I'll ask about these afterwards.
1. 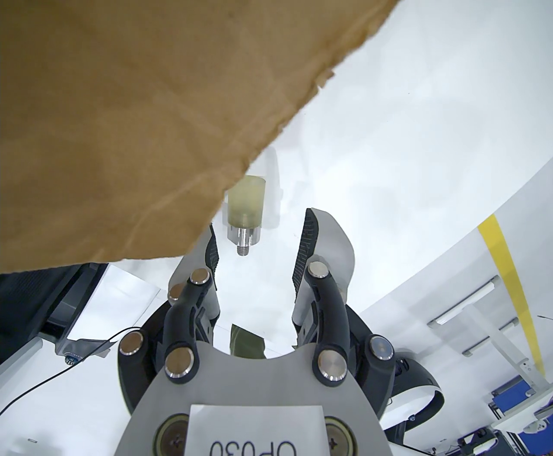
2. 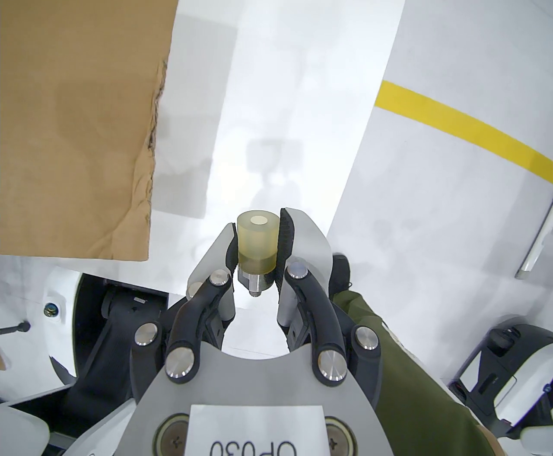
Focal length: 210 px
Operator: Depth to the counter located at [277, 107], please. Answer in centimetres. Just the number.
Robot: 25.0
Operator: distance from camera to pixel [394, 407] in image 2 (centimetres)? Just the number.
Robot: 40.8
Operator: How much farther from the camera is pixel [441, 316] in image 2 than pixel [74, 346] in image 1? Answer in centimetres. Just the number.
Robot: 51.5
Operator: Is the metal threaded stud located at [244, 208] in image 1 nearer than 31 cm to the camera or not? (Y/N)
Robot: Y
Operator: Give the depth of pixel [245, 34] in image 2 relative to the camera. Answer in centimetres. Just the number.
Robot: 22.7
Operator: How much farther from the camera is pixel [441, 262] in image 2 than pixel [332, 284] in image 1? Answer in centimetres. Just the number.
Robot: 92.9
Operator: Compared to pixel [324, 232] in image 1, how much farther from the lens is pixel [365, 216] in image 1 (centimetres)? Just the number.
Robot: 7.4
